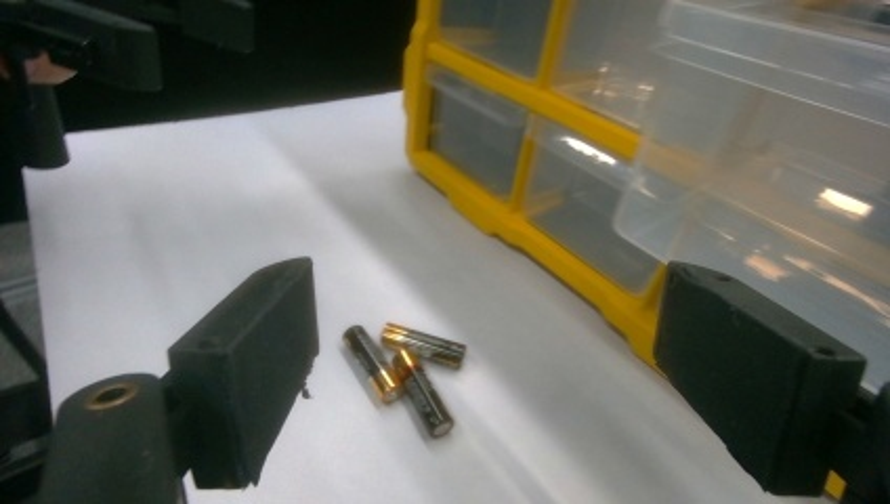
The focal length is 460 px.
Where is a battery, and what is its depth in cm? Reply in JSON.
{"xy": [366, 351], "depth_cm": 24.8}
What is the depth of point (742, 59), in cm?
10.9
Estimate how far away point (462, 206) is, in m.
0.381
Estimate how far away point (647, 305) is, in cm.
27.8
